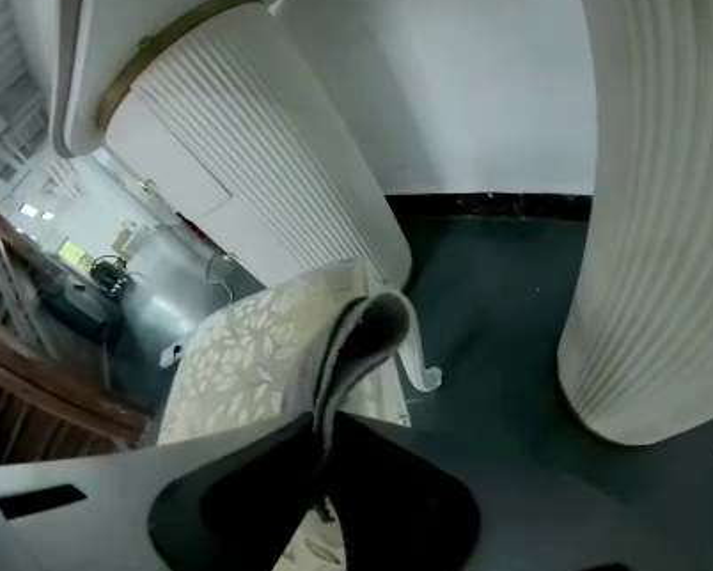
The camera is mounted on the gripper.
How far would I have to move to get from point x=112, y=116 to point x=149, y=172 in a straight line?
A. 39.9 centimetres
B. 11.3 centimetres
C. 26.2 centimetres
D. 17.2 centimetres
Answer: B. 11.3 centimetres
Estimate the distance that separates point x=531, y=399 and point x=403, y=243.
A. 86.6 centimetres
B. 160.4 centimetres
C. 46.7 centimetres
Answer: C. 46.7 centimetres
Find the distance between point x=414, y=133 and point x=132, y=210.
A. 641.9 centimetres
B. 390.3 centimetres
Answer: B. 390.3 centimetres
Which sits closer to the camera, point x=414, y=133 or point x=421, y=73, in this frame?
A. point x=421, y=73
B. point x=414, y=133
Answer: A. point x=421, y=73
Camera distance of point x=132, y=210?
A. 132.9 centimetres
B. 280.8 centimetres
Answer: B. 280.8 centimetres
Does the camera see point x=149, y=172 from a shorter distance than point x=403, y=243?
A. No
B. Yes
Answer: B. Yes
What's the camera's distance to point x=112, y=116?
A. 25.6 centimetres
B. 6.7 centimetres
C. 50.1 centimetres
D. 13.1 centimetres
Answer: A. 25.6 centimetres
